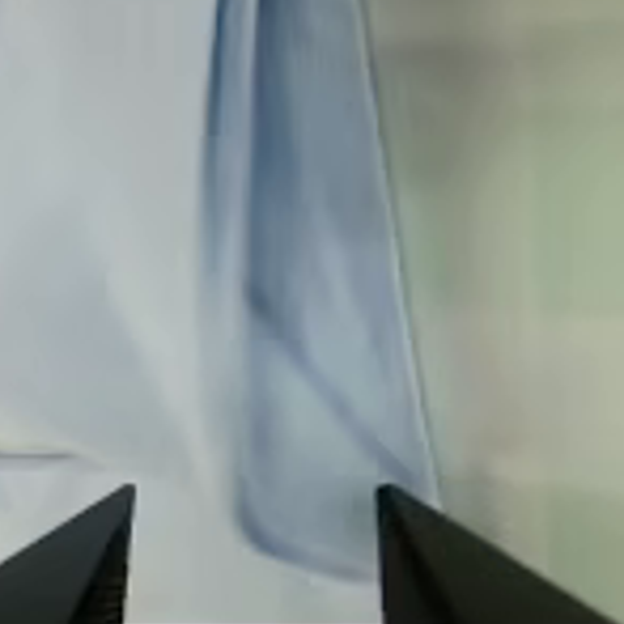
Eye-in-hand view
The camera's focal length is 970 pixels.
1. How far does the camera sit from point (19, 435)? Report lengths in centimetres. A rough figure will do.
30
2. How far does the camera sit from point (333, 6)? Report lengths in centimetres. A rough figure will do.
19
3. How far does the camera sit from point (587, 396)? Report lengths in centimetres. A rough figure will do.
20
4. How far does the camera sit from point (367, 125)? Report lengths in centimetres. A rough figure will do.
19
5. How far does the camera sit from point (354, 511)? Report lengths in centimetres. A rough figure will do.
25
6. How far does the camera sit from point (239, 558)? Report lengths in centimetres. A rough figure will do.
27
